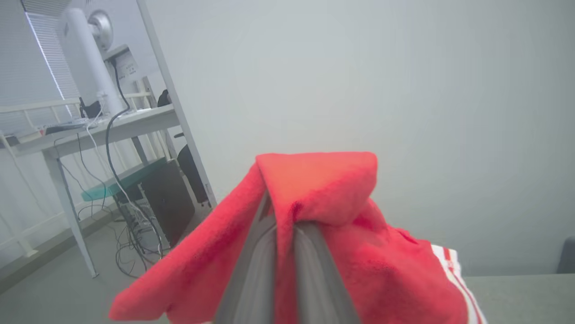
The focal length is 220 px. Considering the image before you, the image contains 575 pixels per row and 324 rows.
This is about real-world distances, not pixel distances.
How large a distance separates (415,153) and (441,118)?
0.092 meters

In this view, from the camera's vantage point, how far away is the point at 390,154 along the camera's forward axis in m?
0.528

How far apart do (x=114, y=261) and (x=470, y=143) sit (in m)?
1.753

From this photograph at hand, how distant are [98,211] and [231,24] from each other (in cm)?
194.3

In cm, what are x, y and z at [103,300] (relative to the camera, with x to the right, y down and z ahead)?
(-88.0, 61.2, 101.4)

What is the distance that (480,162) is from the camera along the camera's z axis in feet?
1.596

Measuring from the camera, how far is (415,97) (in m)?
0.470

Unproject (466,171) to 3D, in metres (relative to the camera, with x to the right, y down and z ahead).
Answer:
(0.414, -0.003, 0.501)

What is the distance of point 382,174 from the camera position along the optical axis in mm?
550

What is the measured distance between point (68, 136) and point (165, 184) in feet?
2.106

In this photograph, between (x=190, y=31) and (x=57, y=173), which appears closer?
(x=190, y=31)

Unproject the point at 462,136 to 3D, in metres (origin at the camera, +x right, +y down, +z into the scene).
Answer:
(0.385, -0.081, 0.477)

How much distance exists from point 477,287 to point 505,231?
0.318 m

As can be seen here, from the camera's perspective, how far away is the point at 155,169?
131.0cm

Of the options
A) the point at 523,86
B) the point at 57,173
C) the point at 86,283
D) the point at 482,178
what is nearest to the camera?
the point at 523,86

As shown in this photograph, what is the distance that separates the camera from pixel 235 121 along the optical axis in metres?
0.587

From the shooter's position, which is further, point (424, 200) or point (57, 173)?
point (57, 173)

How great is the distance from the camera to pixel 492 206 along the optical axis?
515mm

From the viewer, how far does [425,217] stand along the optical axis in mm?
565

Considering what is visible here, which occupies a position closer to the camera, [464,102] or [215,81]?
[464,102]

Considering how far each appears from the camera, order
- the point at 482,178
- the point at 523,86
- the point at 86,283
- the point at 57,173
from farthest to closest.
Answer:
the point at 86,283
the point at 57,173
the point at 482,178
the point at 523,86

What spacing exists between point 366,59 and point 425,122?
19.1 centimetres

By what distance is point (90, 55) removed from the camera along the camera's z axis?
74.5cm
